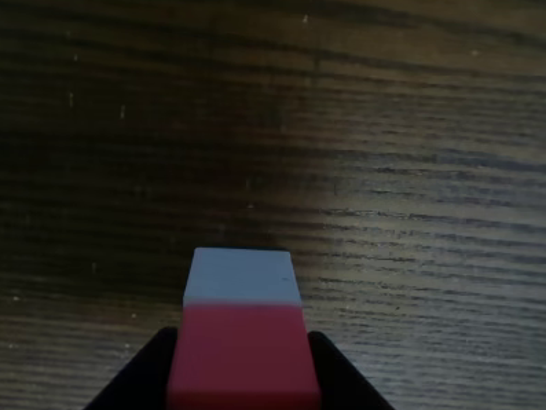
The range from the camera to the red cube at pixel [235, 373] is 71 mm.
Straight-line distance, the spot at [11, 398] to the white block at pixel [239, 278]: 89 mm.
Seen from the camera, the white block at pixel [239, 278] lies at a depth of 103 mm.
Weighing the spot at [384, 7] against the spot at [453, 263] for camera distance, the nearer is the spot at [384, 7].
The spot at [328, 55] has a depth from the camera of 107 mm.
